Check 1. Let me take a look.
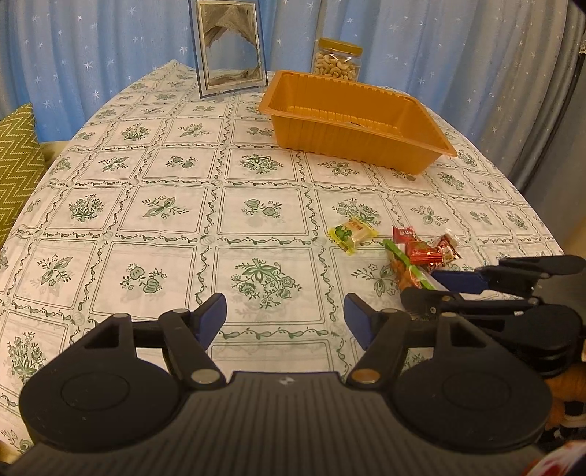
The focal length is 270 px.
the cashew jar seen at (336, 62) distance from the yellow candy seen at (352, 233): 404 millimetres.
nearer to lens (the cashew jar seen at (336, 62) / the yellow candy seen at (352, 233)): The yellow candy.
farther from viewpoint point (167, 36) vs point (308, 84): Point (167, 36).
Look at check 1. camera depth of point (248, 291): 207 millimetres.
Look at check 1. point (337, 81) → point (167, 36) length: 577 millimetres.
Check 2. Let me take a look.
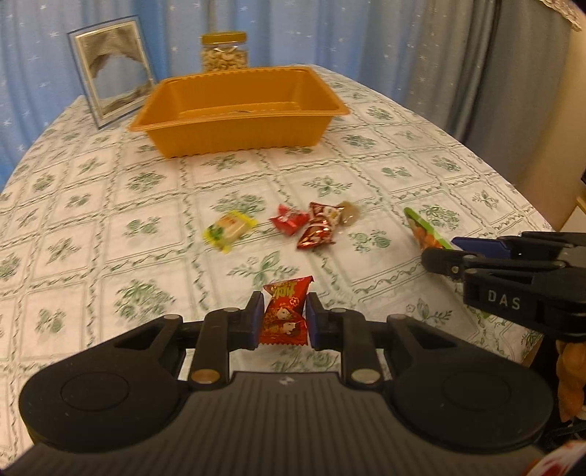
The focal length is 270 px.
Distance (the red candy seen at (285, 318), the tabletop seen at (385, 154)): 300 millimetres.
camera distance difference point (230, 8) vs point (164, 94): 208 millimetres.
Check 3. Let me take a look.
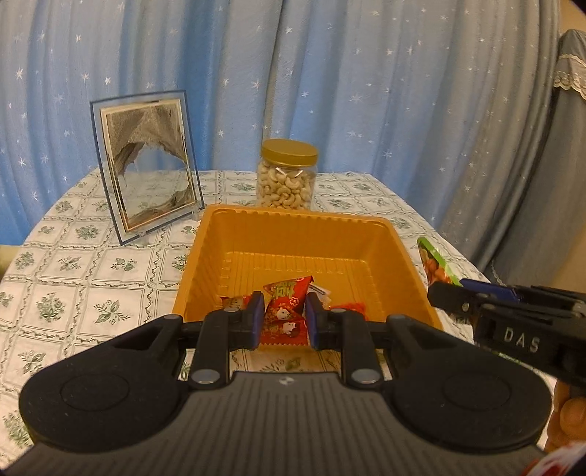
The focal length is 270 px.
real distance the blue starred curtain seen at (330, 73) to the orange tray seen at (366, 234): 504 millimetres.
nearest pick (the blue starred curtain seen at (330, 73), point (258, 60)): Point (258, 60).
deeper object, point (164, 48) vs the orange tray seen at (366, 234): Point (164, 48).
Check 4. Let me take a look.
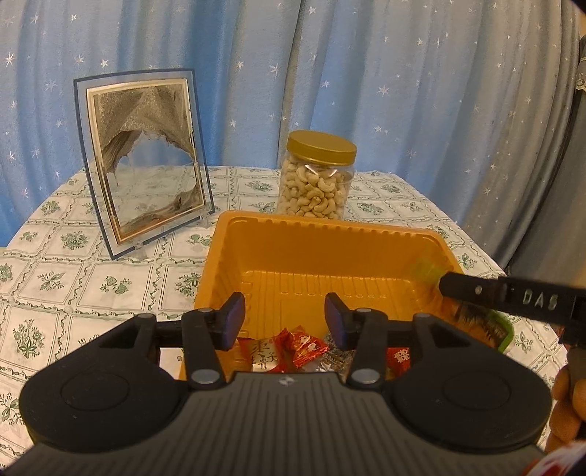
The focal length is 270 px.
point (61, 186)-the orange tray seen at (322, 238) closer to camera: The orange tray seen at (322, 238).
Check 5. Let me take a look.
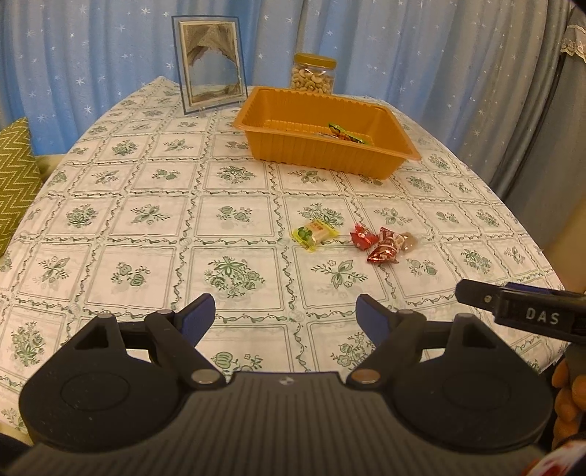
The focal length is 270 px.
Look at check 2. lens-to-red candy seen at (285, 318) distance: 143 millimetres.
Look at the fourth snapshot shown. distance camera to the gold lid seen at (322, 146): 324 millimetres.
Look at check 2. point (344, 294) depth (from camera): 204 millimetres.
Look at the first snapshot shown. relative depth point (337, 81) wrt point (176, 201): 169 millimetres.
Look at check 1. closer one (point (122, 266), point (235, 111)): Point (122, 266).
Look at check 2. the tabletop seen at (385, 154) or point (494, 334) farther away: The tabletop seen at (385, 154).
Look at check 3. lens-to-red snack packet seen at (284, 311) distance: 145 millimetres.
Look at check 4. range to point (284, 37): 459 millimetres.
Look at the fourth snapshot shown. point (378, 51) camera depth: 528 millimetres.
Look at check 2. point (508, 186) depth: 321 millimetres.
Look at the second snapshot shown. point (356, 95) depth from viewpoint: 522 millimetres.
